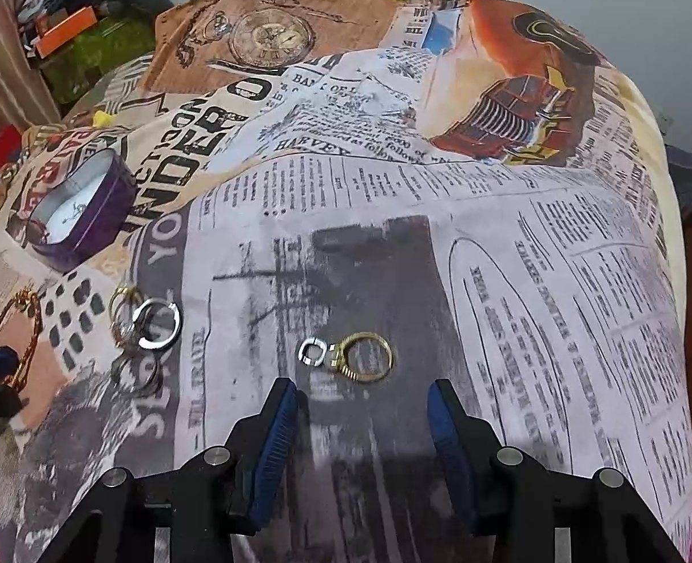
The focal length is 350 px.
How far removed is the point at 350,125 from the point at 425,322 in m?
0.157

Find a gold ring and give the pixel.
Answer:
(366, 356)

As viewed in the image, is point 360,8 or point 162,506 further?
point 360,8

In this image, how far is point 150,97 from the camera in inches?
16.71

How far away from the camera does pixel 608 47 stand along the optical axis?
0.744m

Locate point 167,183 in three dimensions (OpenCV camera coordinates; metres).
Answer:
(-0.132, -0.074, 0.232)

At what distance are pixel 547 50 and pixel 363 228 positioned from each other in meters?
0.433

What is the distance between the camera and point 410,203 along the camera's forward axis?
0.169 metres

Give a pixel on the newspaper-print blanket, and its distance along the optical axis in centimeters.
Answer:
(426, 209), 16.6 centimeters

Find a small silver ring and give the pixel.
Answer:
(311, 352)

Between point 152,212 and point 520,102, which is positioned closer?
point 152,212

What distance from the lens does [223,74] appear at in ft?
1.341

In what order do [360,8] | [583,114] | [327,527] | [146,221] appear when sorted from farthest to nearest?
[360,8] > [583,114] > [146,221] > [327,527]

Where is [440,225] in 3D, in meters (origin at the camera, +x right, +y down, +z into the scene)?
(0.045, -0.027, 0.162)

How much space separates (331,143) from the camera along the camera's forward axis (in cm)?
19.3

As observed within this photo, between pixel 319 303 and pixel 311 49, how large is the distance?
0.460 m

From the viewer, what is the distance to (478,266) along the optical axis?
15.3cm

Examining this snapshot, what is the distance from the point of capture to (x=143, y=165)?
0.251 metres

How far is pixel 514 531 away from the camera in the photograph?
1.92 inches

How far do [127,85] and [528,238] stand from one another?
109.7cm
